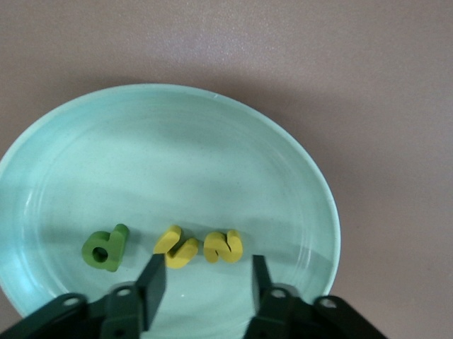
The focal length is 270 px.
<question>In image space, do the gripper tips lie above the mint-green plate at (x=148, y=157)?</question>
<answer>No.</answer>
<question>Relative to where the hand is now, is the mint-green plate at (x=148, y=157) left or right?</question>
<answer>Should be left.</answer>
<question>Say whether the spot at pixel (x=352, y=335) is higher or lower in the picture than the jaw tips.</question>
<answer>In the picture, the spot at pixel (x=352, y=335) appears lower than the jaw tips.</answer>
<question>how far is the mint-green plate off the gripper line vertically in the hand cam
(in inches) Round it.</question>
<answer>Estimate: 3 inches up.</answer>
